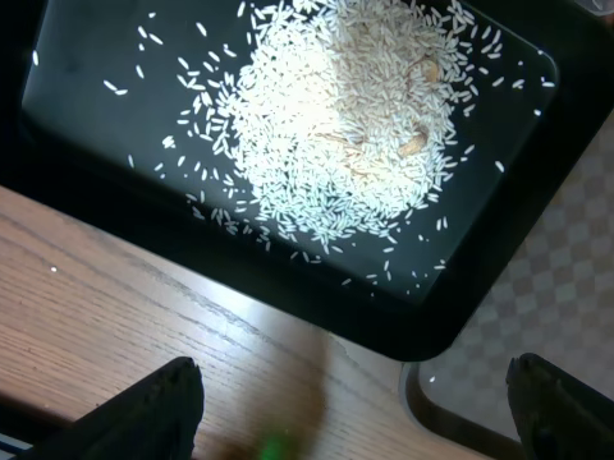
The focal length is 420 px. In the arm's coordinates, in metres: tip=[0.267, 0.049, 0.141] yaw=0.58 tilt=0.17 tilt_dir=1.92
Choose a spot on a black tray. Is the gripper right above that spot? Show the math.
Black tray: at (77, 178)
Going straight down, the gripper lands at: (341, 214)
Error right in the image ≈ -0.142 m
Error up in the image ≈ 0.022 m
Image right, in the arm's axes = (cos(yaw), sin(yaw)) = (cos(0.58), sin(0.58)) = (0.836, 0.548)
Image up, in the arm's axes = (-sin(yaw), cos(yaw)) = (-0.548, 0.836)
Move = error right * image right + error up * image up = -0.142 * (0.836, 0.548) + 0.022 * (-0.548, 0.836) = (-0.131, -0.059) m
New position = tip + move = (0.267, 0.049) + (-0.131, -0.059) = (0.136, -0.010) m
Distance to move = sqrt((-0.131)^2 + (-0.059)^2) = 0.144 m
Lined up (within 0.02 m)? 0.144 >= 0.02, so no
